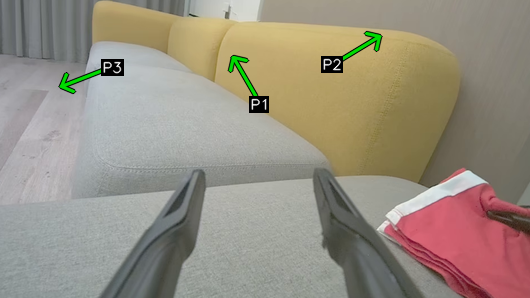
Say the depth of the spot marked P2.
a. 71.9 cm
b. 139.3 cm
a
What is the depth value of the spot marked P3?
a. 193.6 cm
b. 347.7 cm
a
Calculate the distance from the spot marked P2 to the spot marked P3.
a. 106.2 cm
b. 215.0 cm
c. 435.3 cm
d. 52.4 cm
b
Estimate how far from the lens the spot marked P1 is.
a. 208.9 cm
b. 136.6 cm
b
